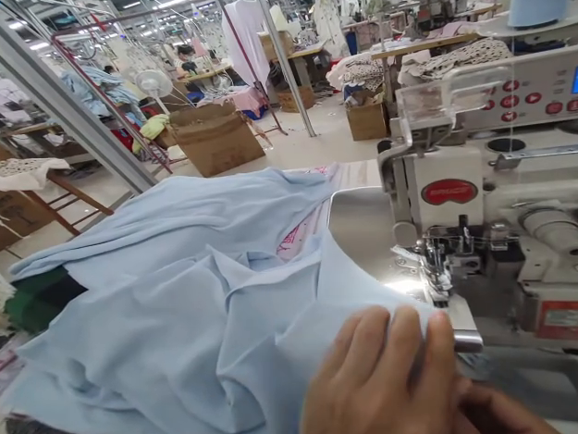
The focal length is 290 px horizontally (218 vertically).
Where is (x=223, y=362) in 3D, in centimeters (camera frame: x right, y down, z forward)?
(-5.9, 17.5, 31.4)

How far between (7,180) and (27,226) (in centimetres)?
103.1

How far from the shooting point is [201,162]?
7.051ft

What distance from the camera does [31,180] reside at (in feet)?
4.94

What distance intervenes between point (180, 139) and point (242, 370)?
6.570 ft

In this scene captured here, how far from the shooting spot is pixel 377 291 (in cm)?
25.7

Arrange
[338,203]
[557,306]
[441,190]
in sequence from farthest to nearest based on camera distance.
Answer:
[338,203] > [557,306] > [441,190]

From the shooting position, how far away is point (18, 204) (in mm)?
2098

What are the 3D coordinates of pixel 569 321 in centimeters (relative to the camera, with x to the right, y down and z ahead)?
(20.8, 10.0, 22.8)

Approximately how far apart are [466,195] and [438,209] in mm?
21

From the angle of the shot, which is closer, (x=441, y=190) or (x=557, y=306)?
(x=441, y=190)

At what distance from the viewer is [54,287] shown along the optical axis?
0.47 meters

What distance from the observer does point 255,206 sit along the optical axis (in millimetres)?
489

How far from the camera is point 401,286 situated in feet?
0.83

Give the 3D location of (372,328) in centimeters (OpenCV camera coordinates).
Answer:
(5.4, 9.0, 20.1)

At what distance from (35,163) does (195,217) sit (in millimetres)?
1665

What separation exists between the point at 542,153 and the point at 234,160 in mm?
2176

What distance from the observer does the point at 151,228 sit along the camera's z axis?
1.609 ft

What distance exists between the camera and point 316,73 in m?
3.42

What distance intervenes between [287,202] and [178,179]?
0.29 m

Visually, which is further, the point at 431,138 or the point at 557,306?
the point at 557,306

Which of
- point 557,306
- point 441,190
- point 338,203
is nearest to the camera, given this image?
point 441,190
